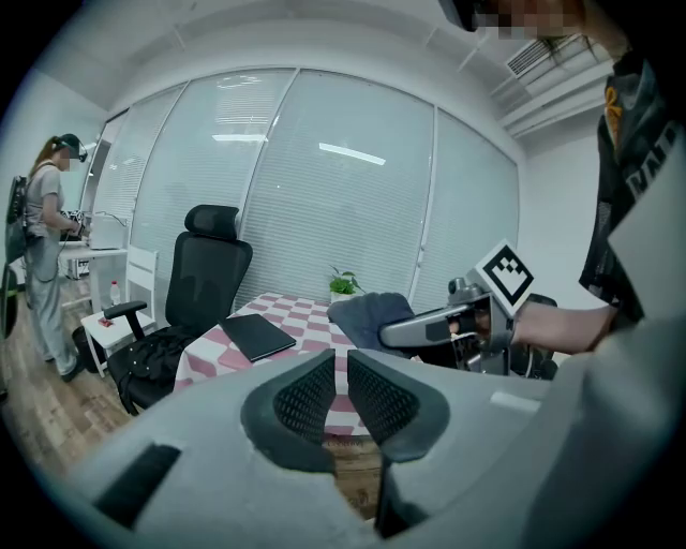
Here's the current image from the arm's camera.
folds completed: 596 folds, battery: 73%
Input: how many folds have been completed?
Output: 596 folds
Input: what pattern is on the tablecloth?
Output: pink and white checks
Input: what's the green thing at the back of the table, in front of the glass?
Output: it's a leafy potted plant.
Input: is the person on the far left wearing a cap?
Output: yes, a dark one
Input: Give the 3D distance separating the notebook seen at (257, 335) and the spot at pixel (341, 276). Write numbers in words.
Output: Twenty-three inches.
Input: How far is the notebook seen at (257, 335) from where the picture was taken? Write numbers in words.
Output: Sixteen inches.
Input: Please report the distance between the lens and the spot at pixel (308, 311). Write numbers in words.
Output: Twenty-eight inches.
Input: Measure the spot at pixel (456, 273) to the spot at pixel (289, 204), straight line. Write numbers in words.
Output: Forty-seven inches.
